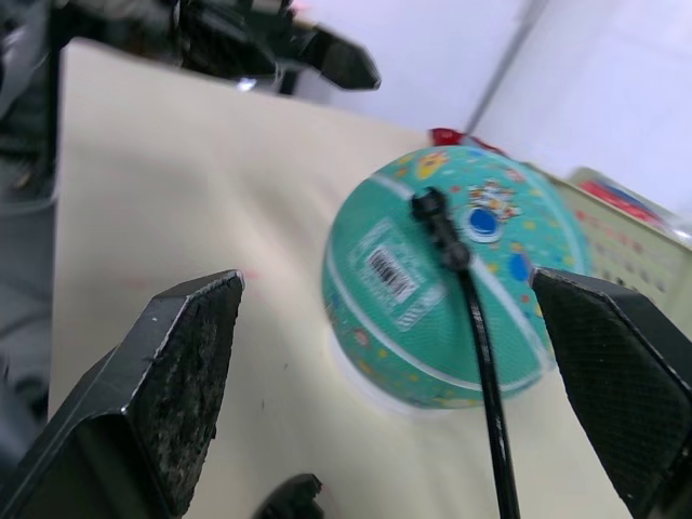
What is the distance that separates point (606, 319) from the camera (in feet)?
0.240

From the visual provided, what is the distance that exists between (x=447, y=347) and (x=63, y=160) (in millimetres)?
350

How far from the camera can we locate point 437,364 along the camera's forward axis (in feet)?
0.739

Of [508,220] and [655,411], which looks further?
[508,220]

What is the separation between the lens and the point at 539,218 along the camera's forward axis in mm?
235

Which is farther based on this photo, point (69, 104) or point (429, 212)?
point (69, 104)

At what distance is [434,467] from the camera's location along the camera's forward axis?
0.823 feet

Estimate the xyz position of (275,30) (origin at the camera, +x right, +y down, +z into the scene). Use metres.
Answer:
(-0.045, -0.137, 0.259)

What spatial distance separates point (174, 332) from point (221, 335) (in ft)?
0.068

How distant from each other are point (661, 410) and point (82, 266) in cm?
30.8

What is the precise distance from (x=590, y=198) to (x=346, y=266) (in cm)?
40.4

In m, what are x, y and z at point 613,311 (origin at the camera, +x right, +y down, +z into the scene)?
(0.045, 0.010, 0.072)

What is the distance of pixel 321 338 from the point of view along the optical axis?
11.95 inches

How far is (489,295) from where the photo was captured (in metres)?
0.216

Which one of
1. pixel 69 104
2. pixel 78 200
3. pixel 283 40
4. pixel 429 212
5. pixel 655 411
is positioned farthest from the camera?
pixel 69 104

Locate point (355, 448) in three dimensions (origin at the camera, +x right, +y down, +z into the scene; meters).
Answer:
(0.004, 0.112, 0.243)

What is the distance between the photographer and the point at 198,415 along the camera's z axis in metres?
0.074

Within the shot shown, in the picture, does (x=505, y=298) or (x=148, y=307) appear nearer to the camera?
(x=148, y=307)

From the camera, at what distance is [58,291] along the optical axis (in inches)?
9.95

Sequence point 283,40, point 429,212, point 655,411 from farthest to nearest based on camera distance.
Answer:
1. point 283,40
2. point 429,212
3. point 655,411

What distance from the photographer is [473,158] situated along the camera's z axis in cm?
25.6

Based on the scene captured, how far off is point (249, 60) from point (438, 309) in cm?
16.5

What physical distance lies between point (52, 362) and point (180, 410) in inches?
7.73
